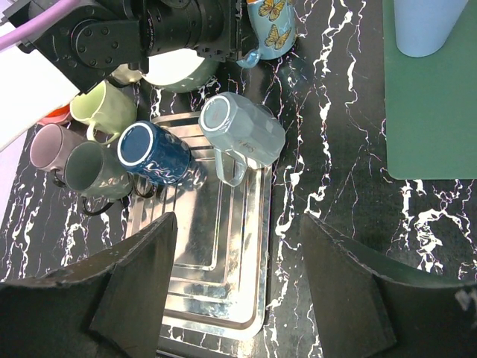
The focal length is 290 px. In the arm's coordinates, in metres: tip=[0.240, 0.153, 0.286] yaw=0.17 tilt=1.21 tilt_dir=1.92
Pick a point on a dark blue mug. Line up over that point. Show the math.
Dark blue mug: at (156, 153)
Spot straight below the gripper: (324, 251)
Offset right in the image ≈ -0.220 m
Offset up in the image ≈ 0.144 m
Image right, in the arm's axes = (cos(yaw), sin(yaw)) = (cos(0.17), sin(0.17)) = (0.986, 0.169)
Image up, in the arm's axes = (-sin(yaw), cos(yaw)) = (-0.169, 0.986)
Move = offset right · image right + offset up · image up = -0.220 · (0.986, 0.169) + 0.144 · (-0.169, 0.986) = (-0.241, 0.105) m
Target = tip + move = (0.240, 0.153) + (-0.241, 0.105) = (-0.001, 0.258) m
Length of the move = √((-0.241)² + 0.105²) = 0.263 m
Lined up before the move (within 0.02 m)? 0.263 ≥ 0.02, so no
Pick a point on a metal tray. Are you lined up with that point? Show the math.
Metal tray: at (223, 298)
Spot straight below the gripper: (324, 251)
Offset right in the image ≈ -0.148 m
Offset up in the image ≈ -0.063 m
Image right, in the arm's axes = (cos(yaw), sin(yaw)) = (cos(0.17), sin(0.17)) = (0.986, 0.169)
Image up, in the arm's axes = (-sin(yaw), cos(yaw)) = (-0.169, 0.986)
Move = offset right · image right + offset up · image up = -0.148 · (0.986, 0.169) + (-0.063) · (-0.169, 0.986) = (-0.135, -0.087) m
Target = tip + move = (0.240, 0.153) + (-0.135, -0.087) = (0.105, 0.066) m
Length of the move = √((-0.135)² + (-0.087)²) = 0.161 m
Lined up (within 0.02 m)? 0.161 ≥ 0.02, so no
